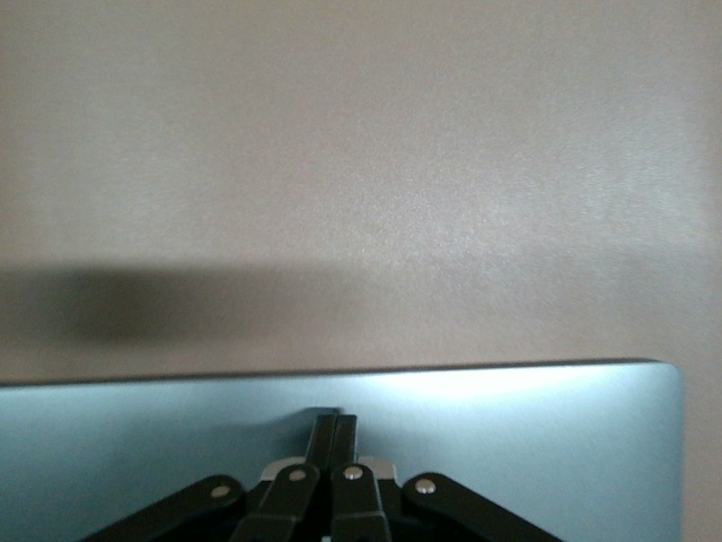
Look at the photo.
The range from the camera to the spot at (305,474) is 11.7 centimetres.
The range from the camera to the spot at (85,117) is 16.2 centimetres.
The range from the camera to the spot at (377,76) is 17.4 centimetres.
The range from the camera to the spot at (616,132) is 18.6 centimetres.
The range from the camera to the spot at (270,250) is 17.2 centimetres.
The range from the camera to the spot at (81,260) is 16.4 centimetres.
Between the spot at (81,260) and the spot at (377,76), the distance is 13.5 centimetres.
